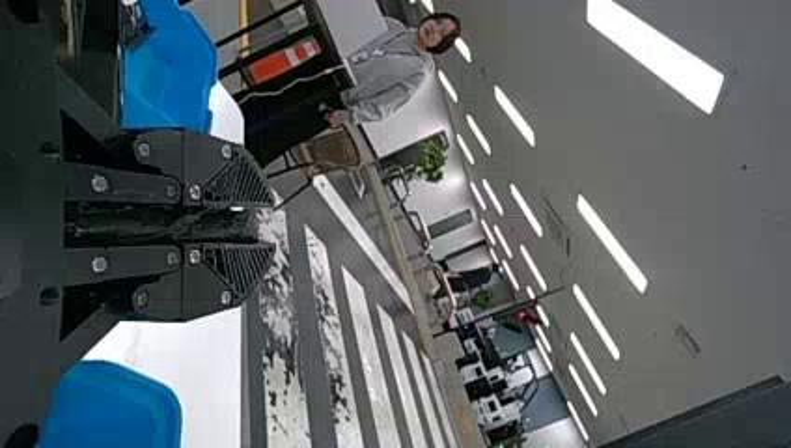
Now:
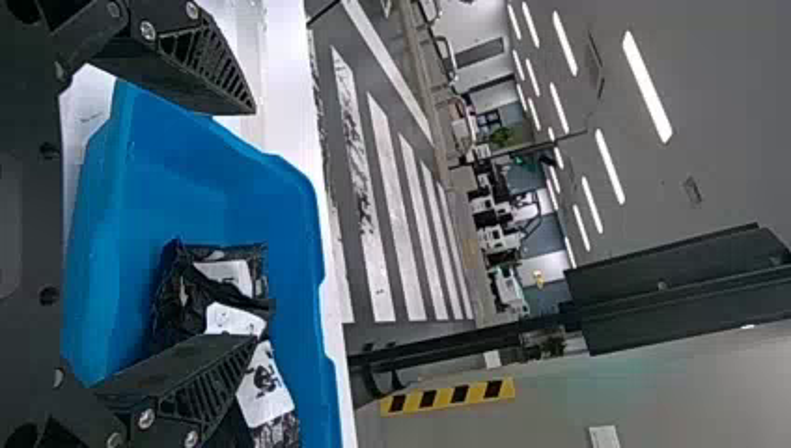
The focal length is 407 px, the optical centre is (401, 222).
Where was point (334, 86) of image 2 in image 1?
[307, 262]
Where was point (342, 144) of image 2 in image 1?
[314, 320]
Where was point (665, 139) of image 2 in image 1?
[641, 288]
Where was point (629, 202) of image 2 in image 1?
[625, 357]
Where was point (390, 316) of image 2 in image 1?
out of view
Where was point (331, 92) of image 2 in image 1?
[302, 267]
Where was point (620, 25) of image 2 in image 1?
[571, 190]
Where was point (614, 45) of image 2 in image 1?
[570, 208]
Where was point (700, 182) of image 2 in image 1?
[692, 330]
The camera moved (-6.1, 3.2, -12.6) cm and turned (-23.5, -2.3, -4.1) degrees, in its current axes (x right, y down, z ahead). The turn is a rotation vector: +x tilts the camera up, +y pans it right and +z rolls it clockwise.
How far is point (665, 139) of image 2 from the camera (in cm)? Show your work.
In image 1: (641, 288)
Lens distortion: small
Corrected for the turn = (641, 288) rotated by (23.5, 2.3, 4.1) degrees = (667, 137)
Disparity in x = 667 - 665 = 2 px, too small to triangulate
Estimated depth ≈ 407.9 cm
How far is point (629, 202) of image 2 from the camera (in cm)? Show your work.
In image 1: (625, 357)
Lens distortion: small
Corrected for the turn = (625, 357) rotated by (23.5, 2.3, 4.1) degrees = (630, 202)
Disparity in x = 630 - 629 = 1 px, too small to triangulate
Estimated depth ≈ 589.3 cm
